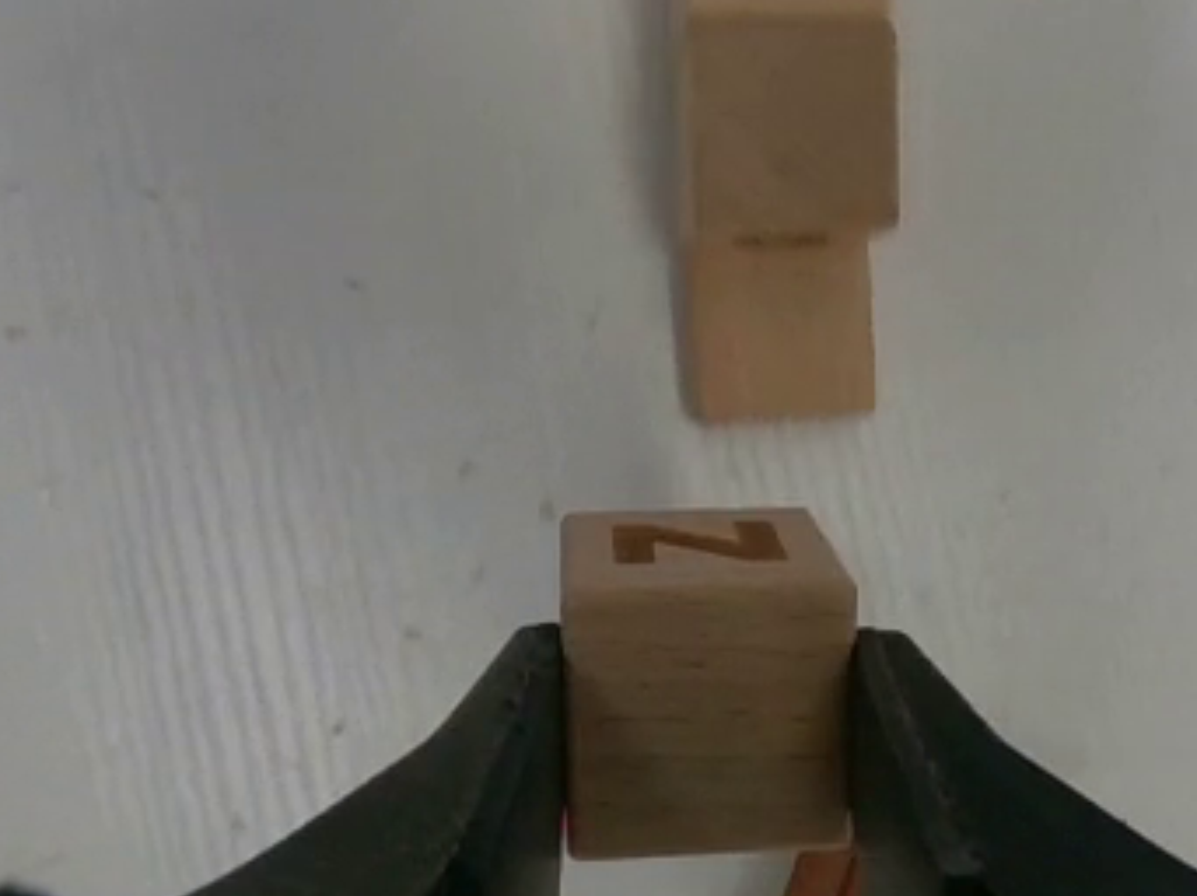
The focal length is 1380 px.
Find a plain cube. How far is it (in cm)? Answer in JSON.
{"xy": [701, 621], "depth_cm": 13.8}
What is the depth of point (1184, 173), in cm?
24.4
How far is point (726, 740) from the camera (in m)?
0.14
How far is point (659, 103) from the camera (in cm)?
23.3
